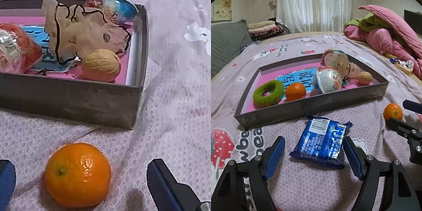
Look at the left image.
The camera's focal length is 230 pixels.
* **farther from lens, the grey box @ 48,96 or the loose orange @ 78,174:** grey box
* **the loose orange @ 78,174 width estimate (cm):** 4
